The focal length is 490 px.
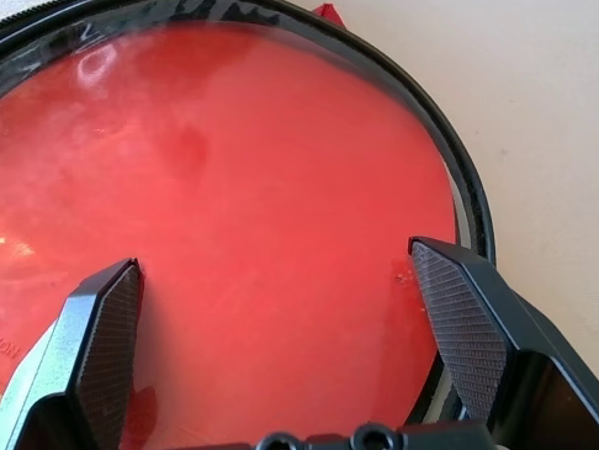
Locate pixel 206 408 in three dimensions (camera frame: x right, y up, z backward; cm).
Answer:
(-2.2, -4.3, -11.1)

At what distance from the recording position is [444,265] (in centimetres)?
10.8

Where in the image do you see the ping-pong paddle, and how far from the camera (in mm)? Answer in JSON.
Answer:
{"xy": [224, 178], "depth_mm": 135}

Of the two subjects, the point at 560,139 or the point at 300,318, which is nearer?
the point at 300,318

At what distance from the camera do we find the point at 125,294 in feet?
0.348

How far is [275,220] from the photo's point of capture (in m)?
0.132

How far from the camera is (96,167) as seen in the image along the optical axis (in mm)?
131

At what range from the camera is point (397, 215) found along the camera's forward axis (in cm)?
13.8

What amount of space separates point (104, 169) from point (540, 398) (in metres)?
0.115

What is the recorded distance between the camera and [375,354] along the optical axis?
0.400ft

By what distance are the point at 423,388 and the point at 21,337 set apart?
97 millimetres

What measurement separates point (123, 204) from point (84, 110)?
0.033 m

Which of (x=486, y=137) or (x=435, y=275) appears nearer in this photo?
(x=435, y=275)

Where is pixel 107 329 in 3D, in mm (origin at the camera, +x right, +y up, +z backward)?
(-37, -20, -92)

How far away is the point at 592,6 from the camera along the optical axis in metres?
0.194

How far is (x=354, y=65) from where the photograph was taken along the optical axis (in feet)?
0.515

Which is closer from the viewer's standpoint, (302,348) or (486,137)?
(302,348)

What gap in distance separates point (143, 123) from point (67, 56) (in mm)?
33
